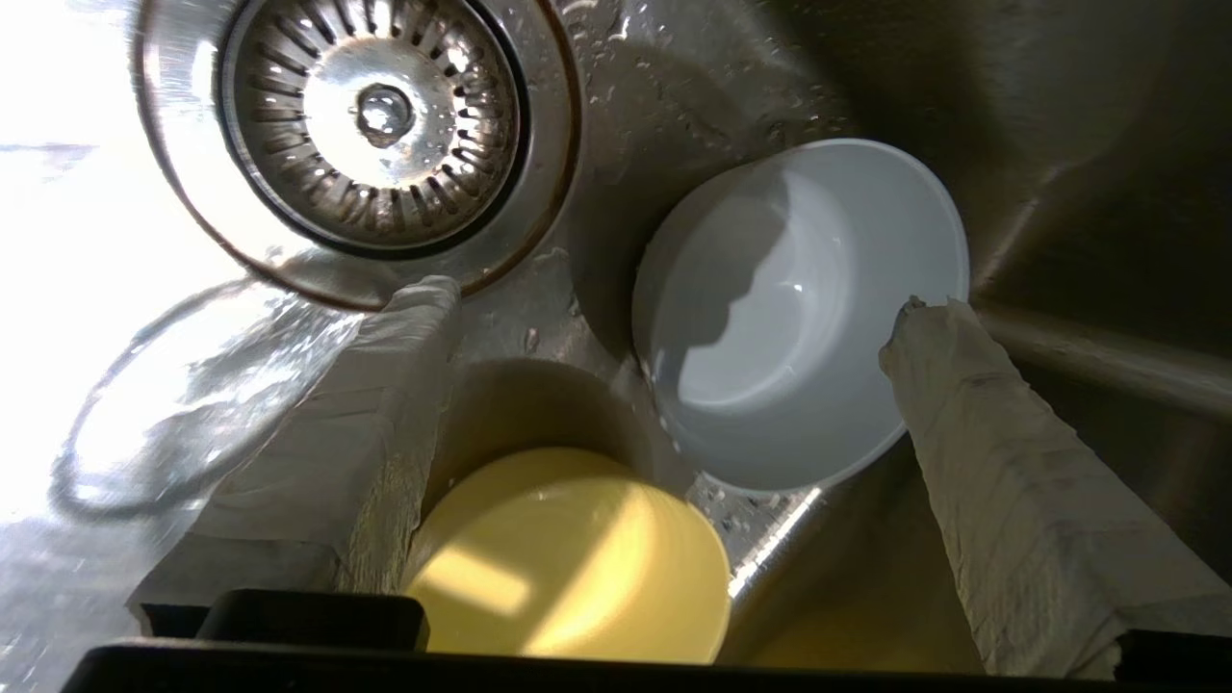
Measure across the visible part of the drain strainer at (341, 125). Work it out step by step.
Real size ~ 8.4 cm
Edge pixels: (227, 125), (520, 125)
Size in the image = 520 - 227 = 293 px
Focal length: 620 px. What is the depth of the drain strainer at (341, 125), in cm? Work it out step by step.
Distance = focal length * real size / size in the image = 620 * 8.4 / 293 = 17.8 cm
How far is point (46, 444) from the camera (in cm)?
17.6
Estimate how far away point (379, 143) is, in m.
0.19
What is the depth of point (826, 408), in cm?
26.2
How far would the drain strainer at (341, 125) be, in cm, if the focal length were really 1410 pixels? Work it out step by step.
Distance = focal length * real size / size in the image = 1410 * 8.4 / 293 = 40.4 cm
